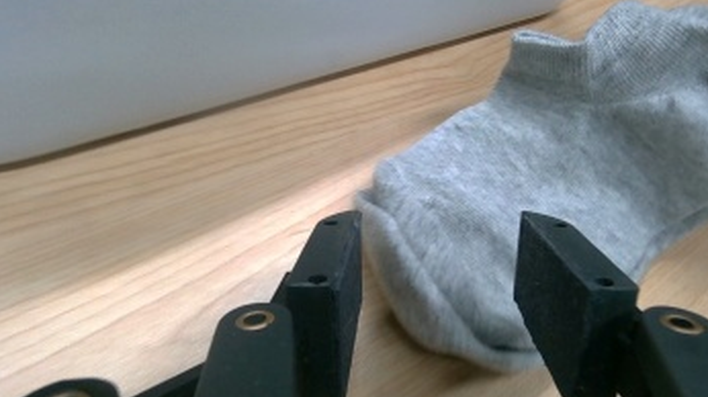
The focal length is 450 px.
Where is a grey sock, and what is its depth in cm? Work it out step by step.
Location: (618, 140)
Edge pixels: (504, 74), (652, 259)
Apparent span = sqrt((652 - 504)^2 + (259 - 74)^2) = 237 px
True span: about 8.0 cm
Depth = focal length * true span / apparent span = 450 * 8.0 / 237 = 15.2 cm
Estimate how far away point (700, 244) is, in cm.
16.4
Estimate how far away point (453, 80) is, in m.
0.191
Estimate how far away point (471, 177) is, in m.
0.130
